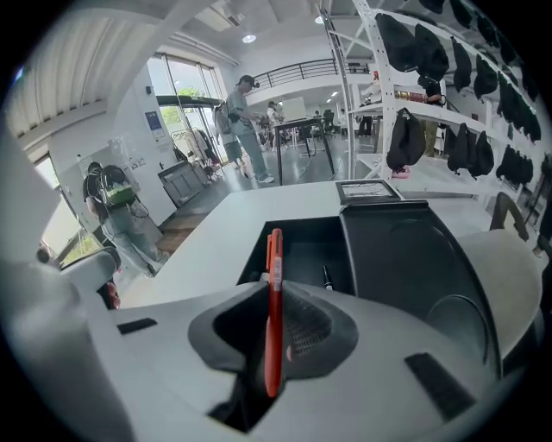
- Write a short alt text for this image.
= A gripper holds a red-orange pen over a black box in a busy, bright workspace.
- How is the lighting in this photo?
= Bright, with daylight from windows
- How far off is the open black rectangular box at <297, 246> from whoever took this picture in centimetres?
= 22.4
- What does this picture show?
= A fisheye view of a gripper holding a red-orange pen above an open black box on a white table, with people and shelves of dark hanging items in the bright room behind.
- What is the distance between the camera and the slim red-orange plastic pen at <273, 260> in centimetres?
= 12.1
- What's the camera depth reading for the thin black pen at <328, 277> in centimetres?
= 15.7
